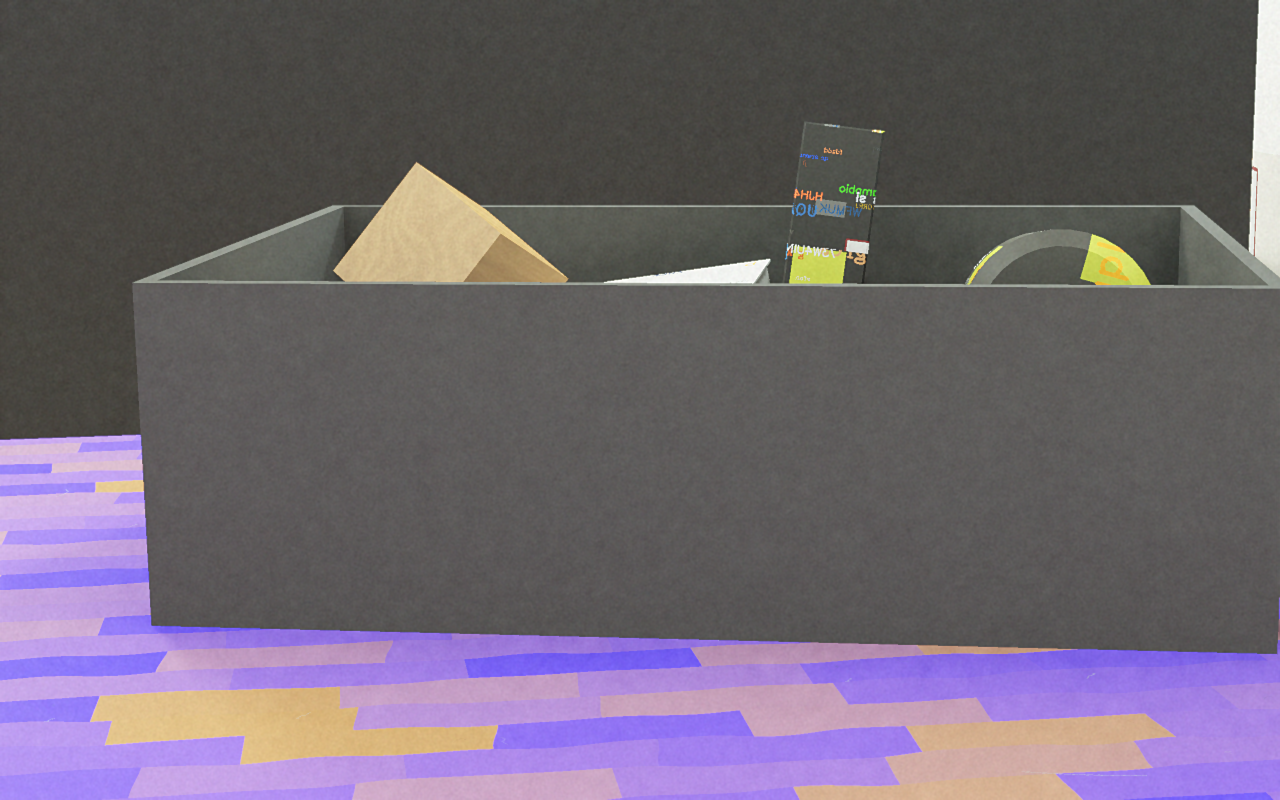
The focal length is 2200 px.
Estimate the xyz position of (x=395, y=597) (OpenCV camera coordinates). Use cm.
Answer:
(-8.3, 6.7, 75.2)

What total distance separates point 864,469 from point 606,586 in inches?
3.77

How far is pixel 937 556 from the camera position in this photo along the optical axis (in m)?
0.725

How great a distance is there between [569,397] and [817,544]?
9.5 cm

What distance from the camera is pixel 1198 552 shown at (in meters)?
0.714

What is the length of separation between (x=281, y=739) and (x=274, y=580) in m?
0.116

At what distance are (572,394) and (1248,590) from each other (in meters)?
0.229

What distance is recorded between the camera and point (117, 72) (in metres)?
1.390

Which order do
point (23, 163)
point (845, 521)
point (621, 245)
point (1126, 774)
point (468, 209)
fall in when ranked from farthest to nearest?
point (23, 163) > point (621, 245) > point (468, 209) > point (845, 521) > point (1126, 774)

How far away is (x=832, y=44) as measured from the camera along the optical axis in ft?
4.730

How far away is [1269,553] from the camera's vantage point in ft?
2.335

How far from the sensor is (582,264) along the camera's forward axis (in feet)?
3.216

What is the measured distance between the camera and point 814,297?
28.13 inches

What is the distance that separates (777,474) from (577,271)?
0.277m

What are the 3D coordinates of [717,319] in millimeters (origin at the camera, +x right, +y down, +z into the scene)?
(25, -26, 720)

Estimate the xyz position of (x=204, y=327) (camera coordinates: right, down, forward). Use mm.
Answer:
(-147, -24, 742)

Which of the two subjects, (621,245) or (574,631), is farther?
(621,245)

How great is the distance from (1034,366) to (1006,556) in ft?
0.209

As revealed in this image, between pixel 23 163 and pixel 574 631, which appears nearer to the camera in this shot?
pixel 574 631

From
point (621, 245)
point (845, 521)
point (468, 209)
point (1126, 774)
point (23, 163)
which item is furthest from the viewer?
point (23, 163)

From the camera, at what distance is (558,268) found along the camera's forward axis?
98.2 cm

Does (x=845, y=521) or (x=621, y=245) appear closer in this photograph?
(x=845, y=521)

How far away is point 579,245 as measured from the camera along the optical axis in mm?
979
